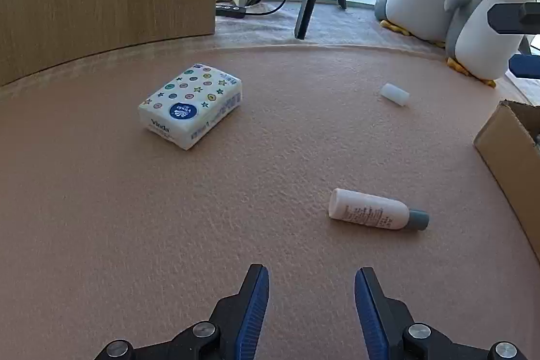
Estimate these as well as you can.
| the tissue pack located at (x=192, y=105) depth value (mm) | 204 |
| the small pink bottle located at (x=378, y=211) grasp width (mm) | 22 |
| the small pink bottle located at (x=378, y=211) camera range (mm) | 199 |
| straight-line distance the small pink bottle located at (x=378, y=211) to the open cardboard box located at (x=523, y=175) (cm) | 16.5 |
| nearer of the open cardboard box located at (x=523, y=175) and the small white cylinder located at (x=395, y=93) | open cardboard box |
